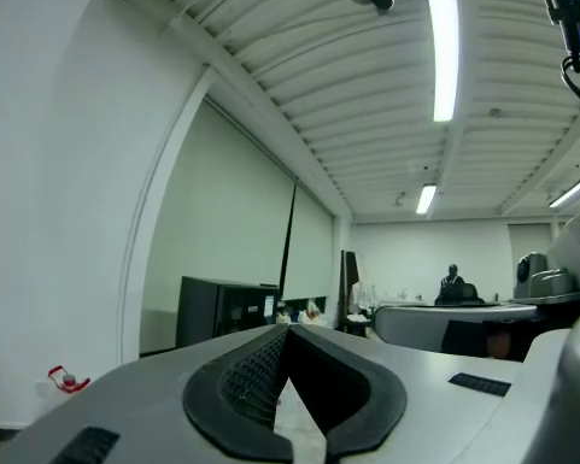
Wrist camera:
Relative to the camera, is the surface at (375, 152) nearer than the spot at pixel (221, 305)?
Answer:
no
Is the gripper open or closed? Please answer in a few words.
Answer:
The gripper appears closed.
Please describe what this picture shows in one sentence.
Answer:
The picture shows a wide-angle view of an indoor room with a ribbed ceiling and bright strip lights, with gripper fingers in the foreground and a counter and a dark figure in the background.
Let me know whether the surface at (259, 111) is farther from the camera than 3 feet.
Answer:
yes
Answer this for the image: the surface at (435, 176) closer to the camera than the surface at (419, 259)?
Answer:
yes
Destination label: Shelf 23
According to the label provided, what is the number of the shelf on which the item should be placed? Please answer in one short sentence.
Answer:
The item should be placed on shelf 23.
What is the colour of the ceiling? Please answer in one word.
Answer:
White
